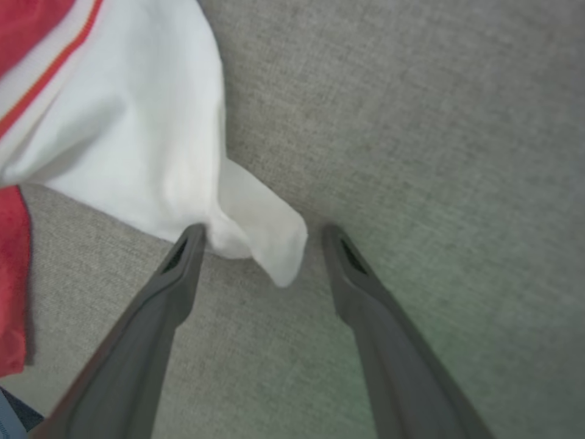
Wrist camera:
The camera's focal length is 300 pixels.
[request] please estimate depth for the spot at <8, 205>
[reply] 0.101 metres or so.
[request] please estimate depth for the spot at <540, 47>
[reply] 0.088 metres or so.
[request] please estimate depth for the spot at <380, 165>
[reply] 0.092 metres or so.
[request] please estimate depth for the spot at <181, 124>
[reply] 0.086 metres or so.
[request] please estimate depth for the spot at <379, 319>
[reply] 0.077 metres or so.
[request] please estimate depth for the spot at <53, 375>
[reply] 0.119 metres or so.
